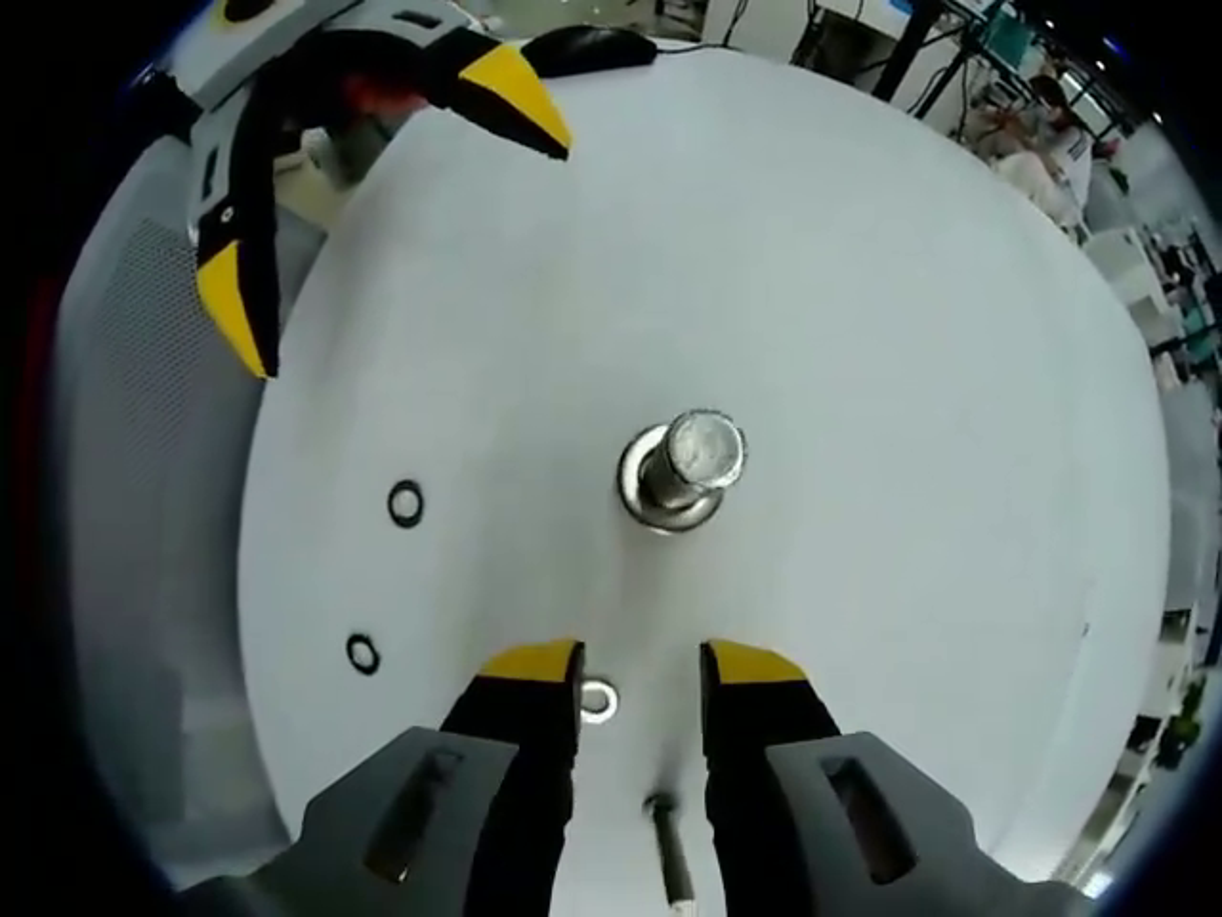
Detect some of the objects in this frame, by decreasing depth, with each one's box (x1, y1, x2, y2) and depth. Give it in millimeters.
1. silver metal washer: [580, 678, 619, 724]; 135 mm
2. silver metal bolt: [619, 409, 747, 531]; 82 mm

